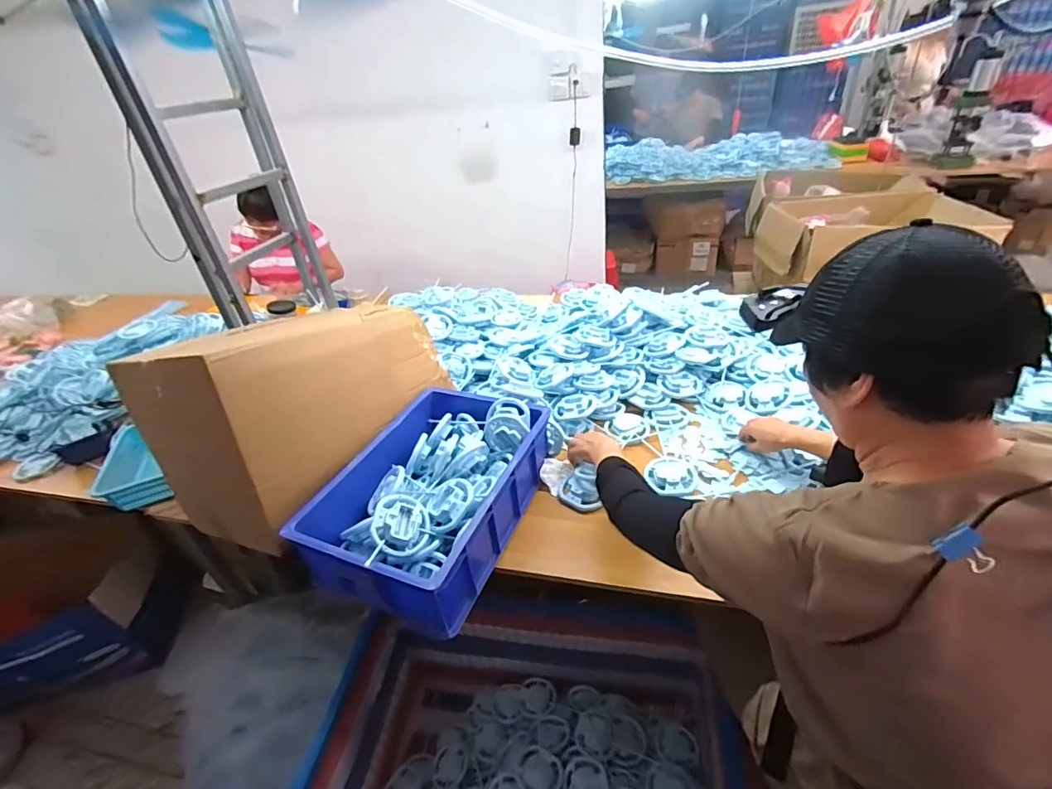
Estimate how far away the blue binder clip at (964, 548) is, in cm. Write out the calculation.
Endpoints: (954, 527), (983, 573)
Real span ≈ 4.6 cm
Span in the image = √((983 - 954)² + (573 - 527)²) = 54 px
Focal length ≈ 480 px
Distance = focal length × real span / span in the image = 480 × 4.6 / 54 = 40.9 cm
